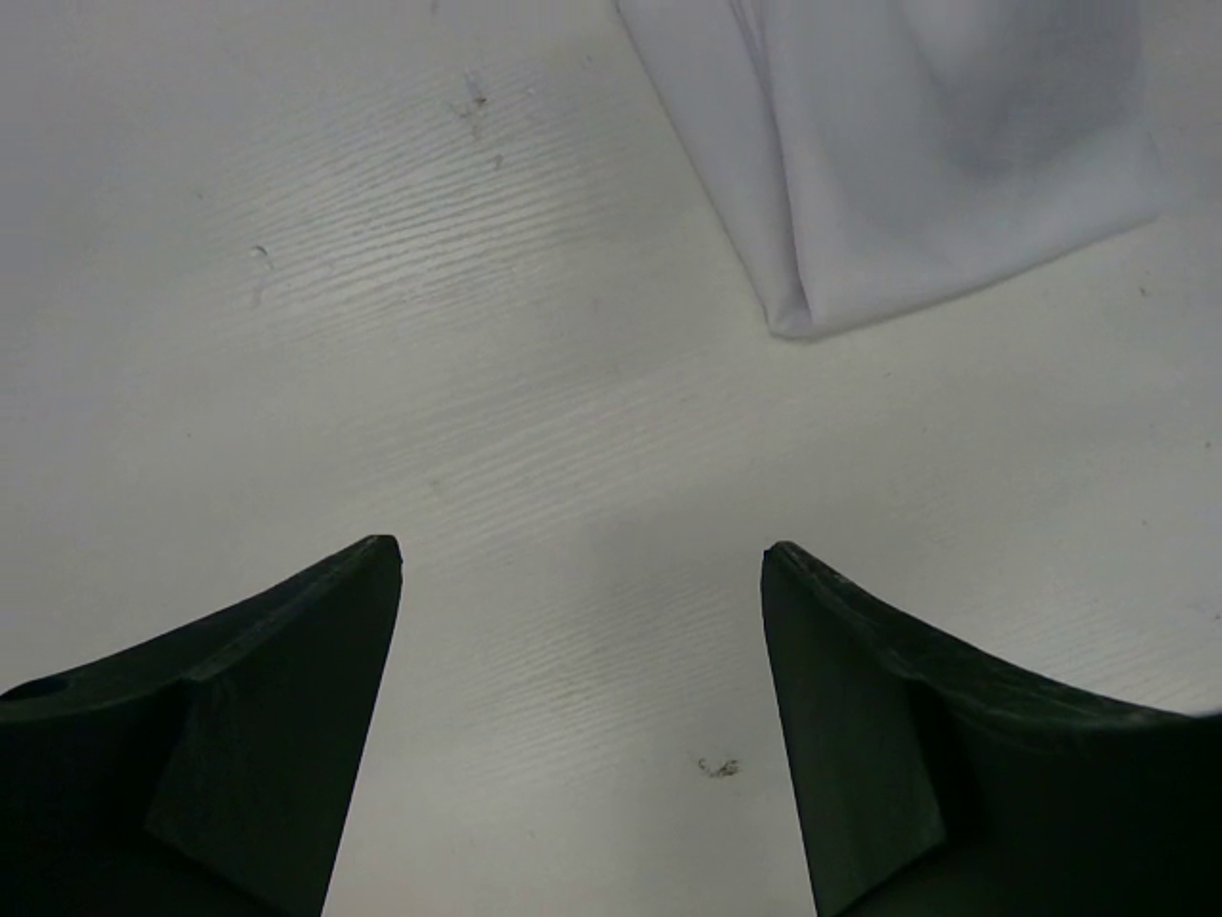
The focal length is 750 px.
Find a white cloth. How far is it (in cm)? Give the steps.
Pixel: (898, 153)
Edges: (697, 168), (1158, 168)
Apparent size = 1158 - 697 = 461 px
Physical size ≈ 17.5 cm
Distance = focal length · physical size / apparent size = 750 · 17.5 / 461 = 28.5 cm
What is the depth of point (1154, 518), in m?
0.30
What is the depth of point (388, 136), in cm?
26.6
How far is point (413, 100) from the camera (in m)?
0.27
